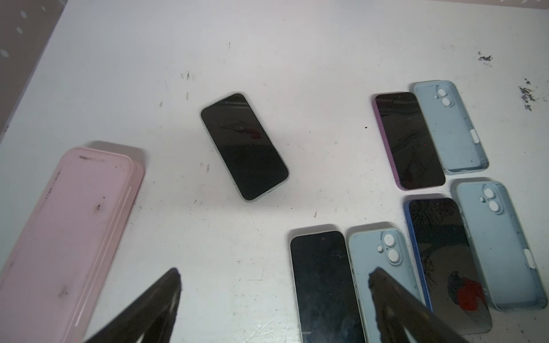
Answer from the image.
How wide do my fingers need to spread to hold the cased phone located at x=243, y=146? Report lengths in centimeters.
About 7.0 centimeters.
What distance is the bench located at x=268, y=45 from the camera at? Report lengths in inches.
About 13.5 inches.
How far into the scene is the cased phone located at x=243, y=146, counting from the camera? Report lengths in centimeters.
About 27.0 centimeters.
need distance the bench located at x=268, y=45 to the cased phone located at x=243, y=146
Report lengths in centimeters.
About 19.3 centimeters.
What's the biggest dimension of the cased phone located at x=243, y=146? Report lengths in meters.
About 0.147 meters.
